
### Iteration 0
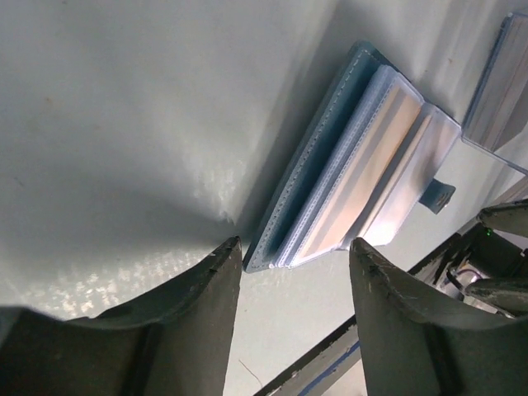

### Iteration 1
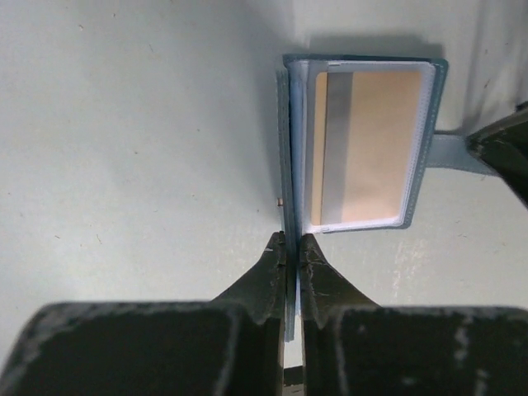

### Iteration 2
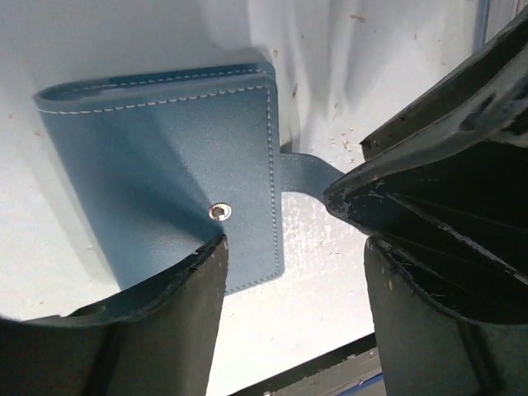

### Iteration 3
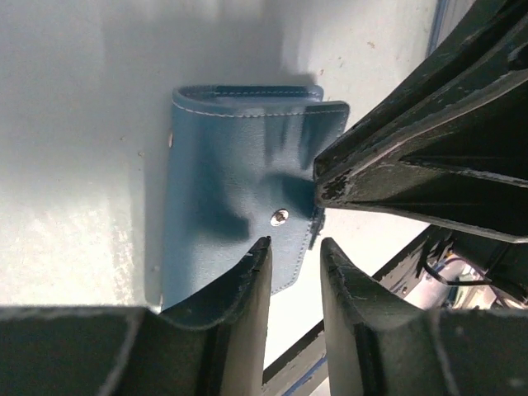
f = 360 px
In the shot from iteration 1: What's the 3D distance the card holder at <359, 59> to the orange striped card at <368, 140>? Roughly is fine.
0.04 m
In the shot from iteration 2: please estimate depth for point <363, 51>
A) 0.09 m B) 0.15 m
B
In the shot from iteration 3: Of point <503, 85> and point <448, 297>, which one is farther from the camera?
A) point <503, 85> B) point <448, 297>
B
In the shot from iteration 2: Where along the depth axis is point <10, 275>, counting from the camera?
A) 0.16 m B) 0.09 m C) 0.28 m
A
